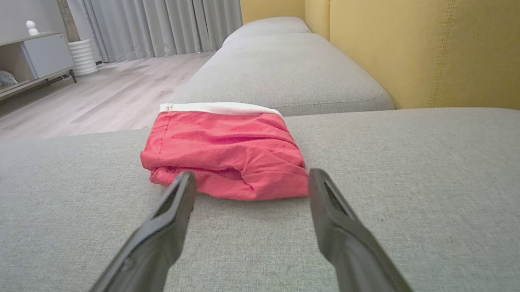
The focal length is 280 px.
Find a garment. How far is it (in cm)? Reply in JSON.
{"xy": [238, 129], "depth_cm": 32.5}
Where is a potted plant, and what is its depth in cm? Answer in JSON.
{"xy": [82, 45], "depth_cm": 297.9}
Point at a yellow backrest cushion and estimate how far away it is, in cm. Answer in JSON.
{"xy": [469, 7], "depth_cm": 47.5}
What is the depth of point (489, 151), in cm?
31.0
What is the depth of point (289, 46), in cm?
108.5
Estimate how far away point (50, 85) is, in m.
2.85
